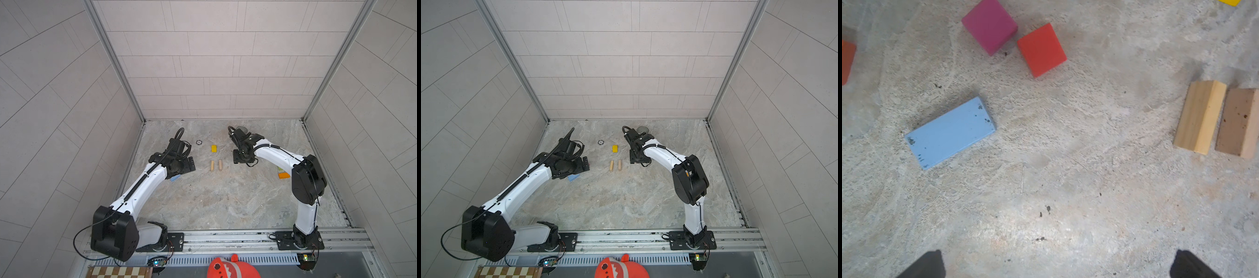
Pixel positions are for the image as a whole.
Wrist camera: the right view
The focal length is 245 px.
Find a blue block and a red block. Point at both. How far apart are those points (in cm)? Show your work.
Blue block: pixel (950, 133), depth ≈ 18.6 cm
Red block: pixel (1042, 50), depth ≈ 19.3 cm
Difference across the image ≈ 9.1 cm
Depth difference = 19.3 - 18.6 = 0.7 cm
Distance = √(difference across the image² + depth difference²) = √(9.1² + 0.7²) = 9.1 cm
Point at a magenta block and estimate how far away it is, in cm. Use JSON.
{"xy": [989, 23], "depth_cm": 18.4}
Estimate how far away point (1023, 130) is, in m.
0.21
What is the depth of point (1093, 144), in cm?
22.4
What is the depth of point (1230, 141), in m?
0.23
